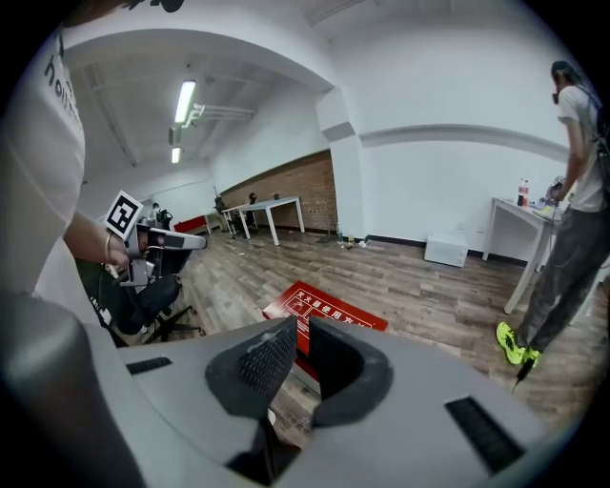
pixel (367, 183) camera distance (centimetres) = 179.1
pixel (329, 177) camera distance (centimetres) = 218.2
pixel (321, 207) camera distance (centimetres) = 250.4
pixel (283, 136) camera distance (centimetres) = 225.4
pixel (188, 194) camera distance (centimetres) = 459.8
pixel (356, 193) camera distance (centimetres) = 179.8
